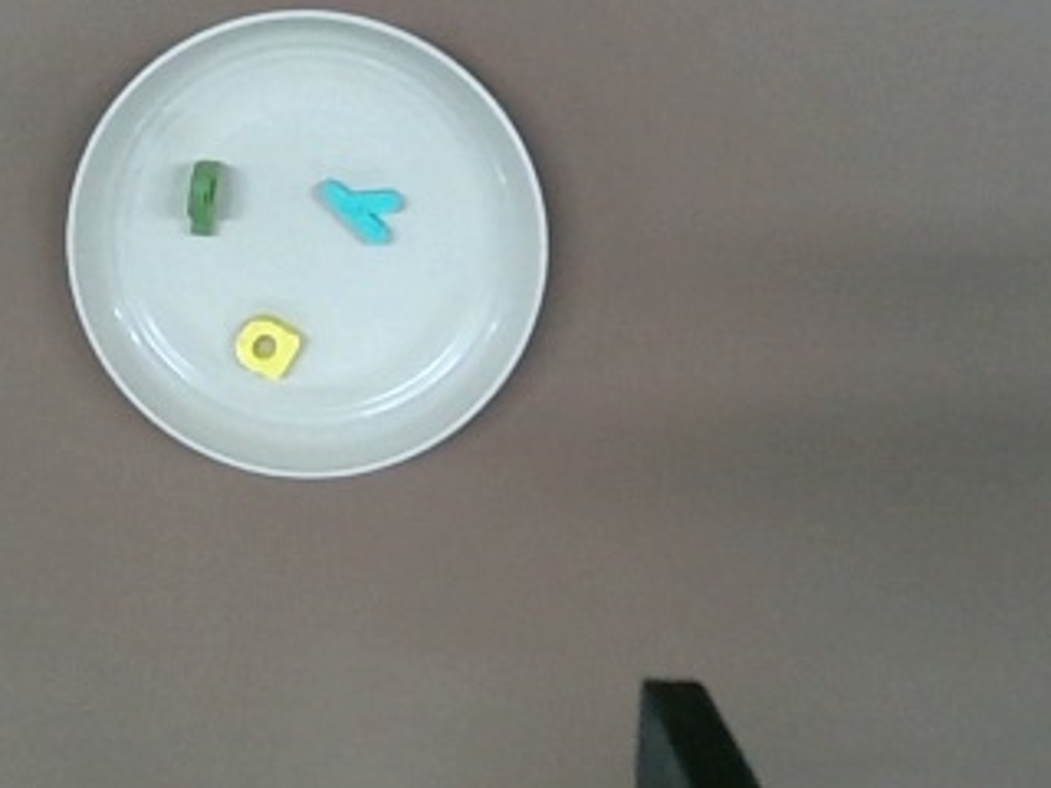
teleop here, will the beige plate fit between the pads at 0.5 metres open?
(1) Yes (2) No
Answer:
1
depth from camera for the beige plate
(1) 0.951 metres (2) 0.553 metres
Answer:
2
